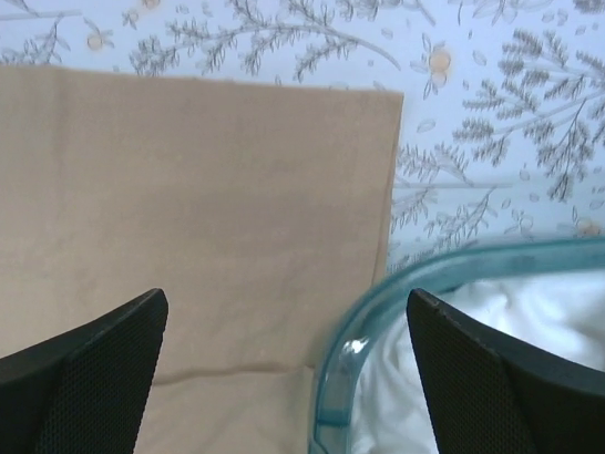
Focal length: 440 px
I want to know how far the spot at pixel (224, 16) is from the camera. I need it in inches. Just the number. 10.2
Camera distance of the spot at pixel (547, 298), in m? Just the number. 0.231
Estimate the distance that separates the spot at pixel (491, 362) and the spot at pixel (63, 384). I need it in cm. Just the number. 8.4
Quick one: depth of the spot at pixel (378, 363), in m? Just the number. 0.228
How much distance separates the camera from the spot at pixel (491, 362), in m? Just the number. 0.087
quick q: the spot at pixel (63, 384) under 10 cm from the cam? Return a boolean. true
